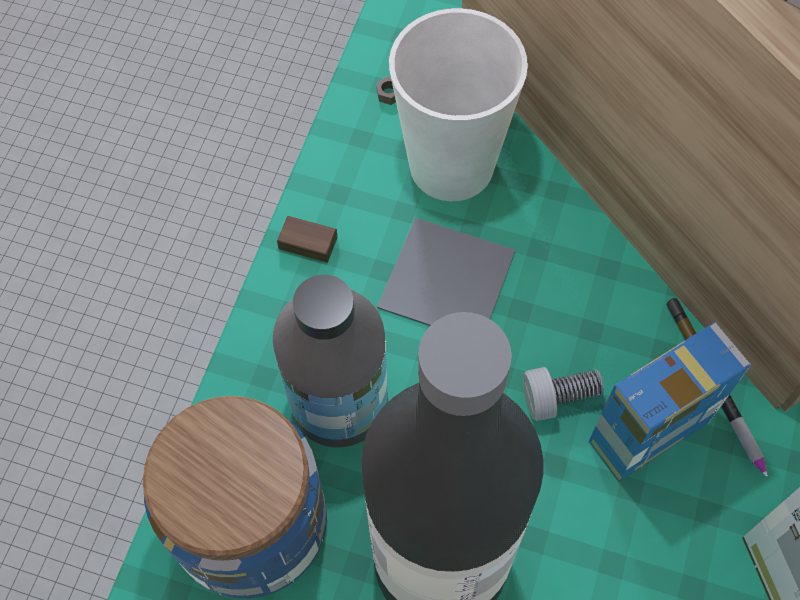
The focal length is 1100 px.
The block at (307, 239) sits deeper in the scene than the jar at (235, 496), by 16.1 centimetres.
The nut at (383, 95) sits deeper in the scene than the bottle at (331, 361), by 19.7 centimetres.
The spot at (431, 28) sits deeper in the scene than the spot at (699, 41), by 12.9 centimetres.
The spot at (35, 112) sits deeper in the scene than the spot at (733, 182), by 131.6 centimetres.
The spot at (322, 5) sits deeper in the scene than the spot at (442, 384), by 163.8 centimetres.
